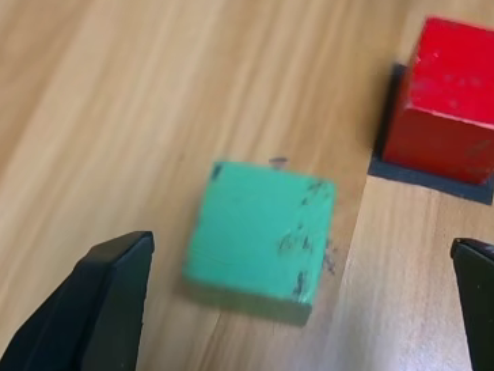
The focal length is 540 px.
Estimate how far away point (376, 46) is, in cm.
22.2
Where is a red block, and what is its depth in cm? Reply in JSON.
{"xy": [460, 118], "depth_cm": 17.0}
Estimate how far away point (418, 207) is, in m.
0.20
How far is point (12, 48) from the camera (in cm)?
22.3
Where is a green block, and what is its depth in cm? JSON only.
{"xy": [261, 237], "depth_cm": 15.5}
